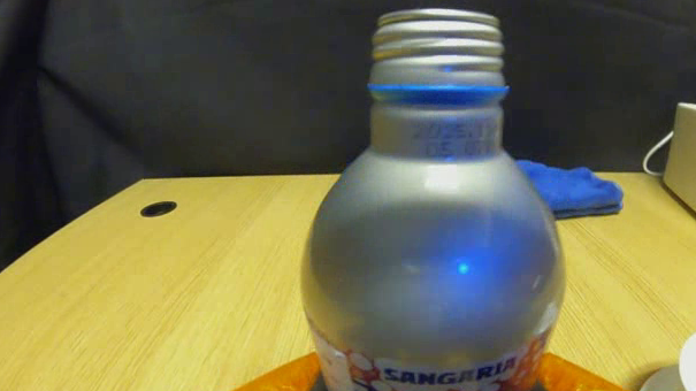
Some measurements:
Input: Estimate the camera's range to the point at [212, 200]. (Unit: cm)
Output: 46.4cm
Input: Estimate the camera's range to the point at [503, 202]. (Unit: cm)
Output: 7.3cm
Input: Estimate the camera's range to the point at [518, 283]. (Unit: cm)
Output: 6.8cm
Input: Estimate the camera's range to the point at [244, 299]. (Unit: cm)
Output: 26.3cm
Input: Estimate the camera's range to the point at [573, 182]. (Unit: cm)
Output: 38.4cm
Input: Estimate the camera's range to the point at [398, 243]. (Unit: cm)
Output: 7.3cm
